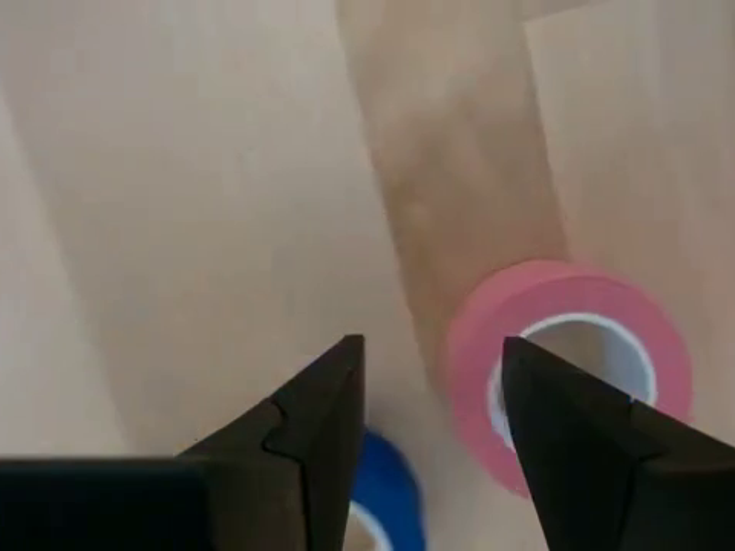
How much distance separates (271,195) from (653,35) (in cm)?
11.3

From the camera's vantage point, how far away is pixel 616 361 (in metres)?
0.138

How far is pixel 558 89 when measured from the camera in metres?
0.133

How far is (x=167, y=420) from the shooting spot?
0.152 m

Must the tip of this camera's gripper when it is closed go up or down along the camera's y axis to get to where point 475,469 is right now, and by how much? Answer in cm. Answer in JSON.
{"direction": "down", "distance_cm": 4.1}

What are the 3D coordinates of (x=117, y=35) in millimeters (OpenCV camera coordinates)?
(-67, -64, 135)

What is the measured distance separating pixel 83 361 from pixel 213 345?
0.039 meters

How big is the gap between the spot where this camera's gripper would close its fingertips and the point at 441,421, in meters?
0.049

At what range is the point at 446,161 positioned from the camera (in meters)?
0.137

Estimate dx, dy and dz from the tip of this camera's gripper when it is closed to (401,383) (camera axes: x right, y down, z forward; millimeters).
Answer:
(-6, 13, 39)

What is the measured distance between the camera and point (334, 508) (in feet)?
0.252

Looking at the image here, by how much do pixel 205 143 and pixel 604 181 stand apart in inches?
4.38

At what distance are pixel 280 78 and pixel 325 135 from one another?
19 mm

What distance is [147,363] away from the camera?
150mm

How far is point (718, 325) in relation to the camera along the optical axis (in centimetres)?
14.2

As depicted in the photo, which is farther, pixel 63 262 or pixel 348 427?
pixel 63 262

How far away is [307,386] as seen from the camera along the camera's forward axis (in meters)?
0.079

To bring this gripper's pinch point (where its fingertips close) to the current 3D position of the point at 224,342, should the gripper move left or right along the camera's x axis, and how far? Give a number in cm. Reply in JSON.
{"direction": "left", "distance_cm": 5.8}

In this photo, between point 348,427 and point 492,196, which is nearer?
point 348,427

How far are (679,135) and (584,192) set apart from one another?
0.030 m

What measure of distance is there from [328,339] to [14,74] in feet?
0.365

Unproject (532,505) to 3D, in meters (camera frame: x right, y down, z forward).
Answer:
(0.052, 0.073, 0.153)

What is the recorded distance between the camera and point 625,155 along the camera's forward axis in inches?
5.30

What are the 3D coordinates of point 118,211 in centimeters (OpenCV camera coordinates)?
(-7.0, -1.8, 14.2)
